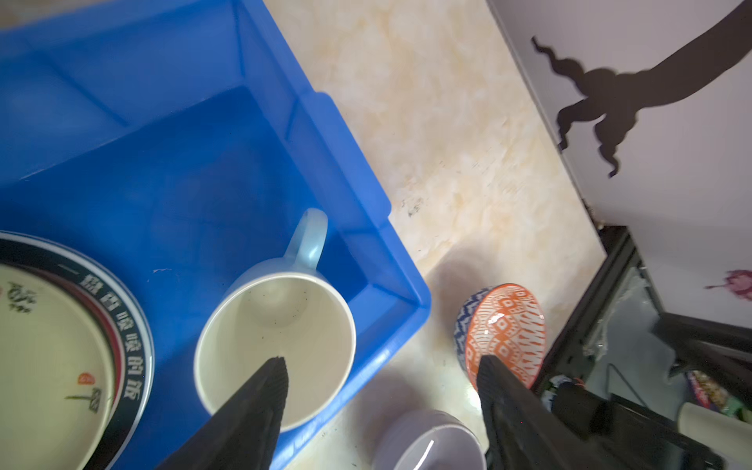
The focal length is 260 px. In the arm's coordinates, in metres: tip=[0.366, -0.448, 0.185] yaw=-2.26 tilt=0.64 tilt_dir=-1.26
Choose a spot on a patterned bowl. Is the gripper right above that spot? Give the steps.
Patterned bowl: at (499, 327)
Spot straight below the gripper: (308, 293)
Offset right in the image: about 0.239 m
Offset up in the image: about -0.056 m
Image right, in the arm's axes = (cos(yaw), sin(yaw)) = (cos(-2.26), sin(-2.26)) = (-0.636, -0.772)
Image up, in the arm's axes = (-sin(yaw), cos(yaw)) = (0.772, -0.636)
Move = offset right * image right + offset up * image up = 0.239 * (-0.636, -0.772) + (-0.056) * (0.772, -0.636) = (-0.195, -0.149) m
New position = tip + move = (0.366, -0.448) + (-0.195, -0.149) = (0.171, -0.597) m
Length of the move = sqrt((-0.195)^2 + (-0.149)^2) = 0.245 m
Lined up (within 0.02 m)? 0.245 >= 0.02, so no
